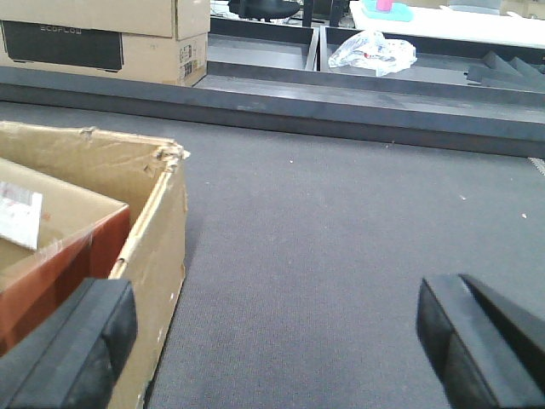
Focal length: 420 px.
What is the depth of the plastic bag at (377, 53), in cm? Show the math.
True span ≈ 28.1 cm
Edges: (341, 46), (415, 61)
Span in pixels = √((415 − 341)² + (61 − 46)²) = 76 px
Distance = focal length × true span ÷ span in pixels = 420 × 28.1 ÷ 76 = 155.3 cm
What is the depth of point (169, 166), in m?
0.391
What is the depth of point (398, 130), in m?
0.858
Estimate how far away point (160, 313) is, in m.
0.408
